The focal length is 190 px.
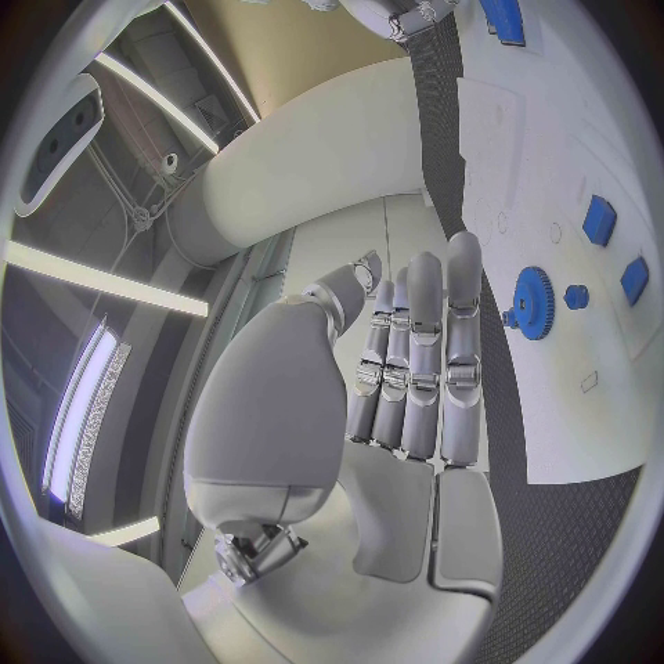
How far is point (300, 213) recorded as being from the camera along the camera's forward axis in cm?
125.4

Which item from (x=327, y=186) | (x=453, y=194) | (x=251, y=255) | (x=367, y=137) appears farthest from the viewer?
(x=251, y=255)

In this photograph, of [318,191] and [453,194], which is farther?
[318,191]

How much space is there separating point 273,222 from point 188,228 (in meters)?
0.803

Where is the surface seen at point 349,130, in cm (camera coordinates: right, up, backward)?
(7.6, 88.0, -79.5)

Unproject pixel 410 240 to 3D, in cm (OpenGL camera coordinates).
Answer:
(52.8, 52.7, -120.3)

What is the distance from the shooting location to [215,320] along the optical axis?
154.4cm

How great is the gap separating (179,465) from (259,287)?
1.646m

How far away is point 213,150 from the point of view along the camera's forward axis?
1180 millimetres

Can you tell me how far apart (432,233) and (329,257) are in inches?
30.39

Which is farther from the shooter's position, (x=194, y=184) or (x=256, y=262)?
(x=256, y=262)

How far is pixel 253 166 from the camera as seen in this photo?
3.168ft

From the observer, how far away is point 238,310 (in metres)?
1.817

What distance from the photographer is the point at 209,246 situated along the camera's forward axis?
1.413 m

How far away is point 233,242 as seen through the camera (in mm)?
1435

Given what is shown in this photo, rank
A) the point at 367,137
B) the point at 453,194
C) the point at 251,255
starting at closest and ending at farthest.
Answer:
the point at 453,194 < the point at 367,137 < the point at 251,255

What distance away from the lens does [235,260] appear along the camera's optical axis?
1740 mm

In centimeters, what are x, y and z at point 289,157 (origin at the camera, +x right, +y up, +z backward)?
(-27.3, 84.9, -92.5)

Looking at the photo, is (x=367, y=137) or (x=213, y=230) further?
(x=213, y=230)

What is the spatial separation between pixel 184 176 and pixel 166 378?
5.167 ft

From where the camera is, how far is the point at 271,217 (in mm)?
1259

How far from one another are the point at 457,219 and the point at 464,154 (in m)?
0.121

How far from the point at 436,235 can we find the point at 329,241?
0.821 meters
